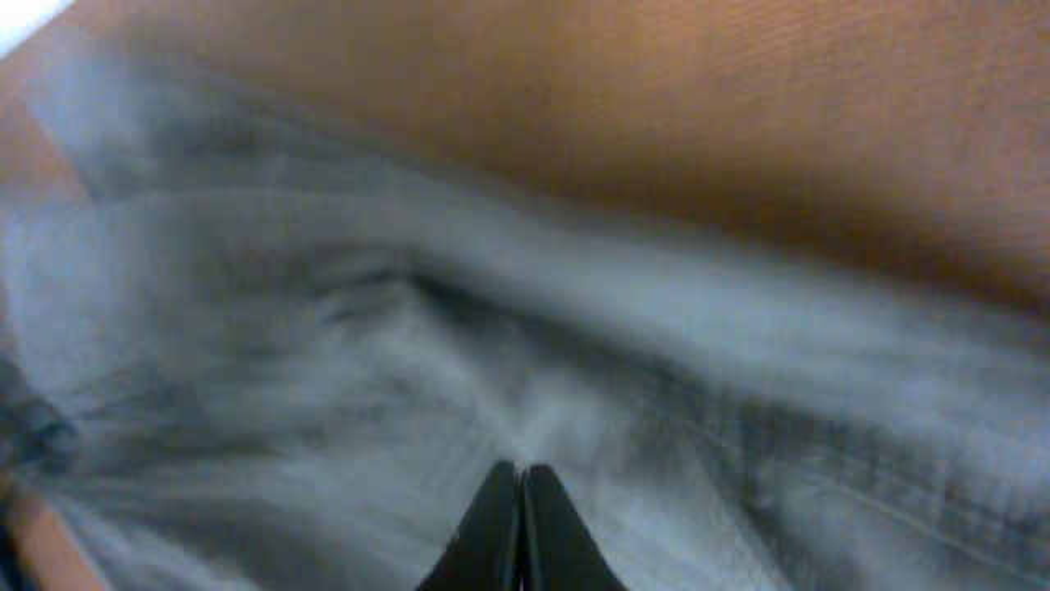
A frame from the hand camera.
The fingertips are 10.1 centimetres off the table.
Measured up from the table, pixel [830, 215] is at 0.0 centimetres.
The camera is 17.9 centimetres above the table.
